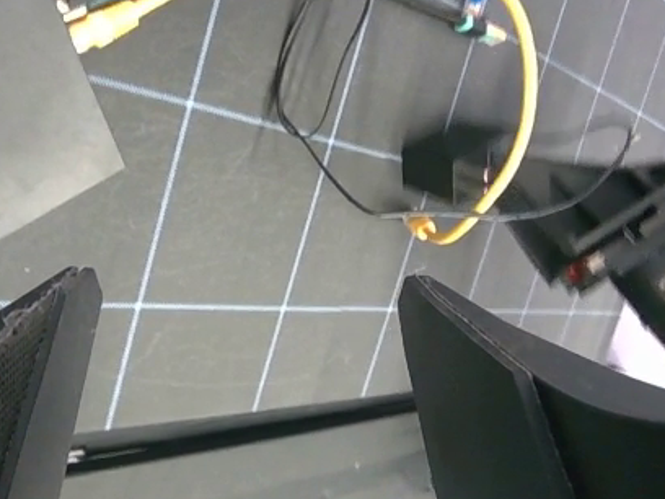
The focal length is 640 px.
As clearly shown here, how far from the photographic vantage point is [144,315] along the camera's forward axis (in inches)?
13.20

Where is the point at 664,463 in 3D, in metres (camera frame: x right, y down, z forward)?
(0.028, 0.018, 0.058)

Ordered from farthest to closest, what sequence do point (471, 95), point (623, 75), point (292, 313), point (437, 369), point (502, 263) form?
point (623, 75) > point (502, 263) > point (471, 95) > point (292, 313) > point (437, 369)

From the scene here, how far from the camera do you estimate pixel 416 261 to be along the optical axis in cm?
49.2

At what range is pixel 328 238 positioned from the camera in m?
0.415

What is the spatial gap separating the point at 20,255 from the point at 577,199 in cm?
31.4

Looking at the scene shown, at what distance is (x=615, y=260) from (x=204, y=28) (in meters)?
0.268

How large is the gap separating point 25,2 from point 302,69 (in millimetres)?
166

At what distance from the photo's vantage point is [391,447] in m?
0.547

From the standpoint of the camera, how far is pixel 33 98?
234 mm

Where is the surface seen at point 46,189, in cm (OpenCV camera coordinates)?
(-11.7, -2.4, 24.9)

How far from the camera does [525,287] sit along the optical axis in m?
0.628

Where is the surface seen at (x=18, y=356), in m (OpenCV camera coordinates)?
(-0.049, 0.017, 0.097)

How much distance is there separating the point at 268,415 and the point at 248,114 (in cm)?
20.5

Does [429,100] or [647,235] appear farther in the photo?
[429,100]

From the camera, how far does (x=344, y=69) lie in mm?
378

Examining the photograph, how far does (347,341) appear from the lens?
1.527ft

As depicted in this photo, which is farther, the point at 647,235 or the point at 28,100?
the point at 647,235

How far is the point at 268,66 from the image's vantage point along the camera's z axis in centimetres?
33.8

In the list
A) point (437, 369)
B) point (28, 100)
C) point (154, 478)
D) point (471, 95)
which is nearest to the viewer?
point (437, 369)

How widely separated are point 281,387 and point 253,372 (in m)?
0.030

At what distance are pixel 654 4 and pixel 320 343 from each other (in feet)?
1.553

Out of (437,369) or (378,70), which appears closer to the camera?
(437,369)
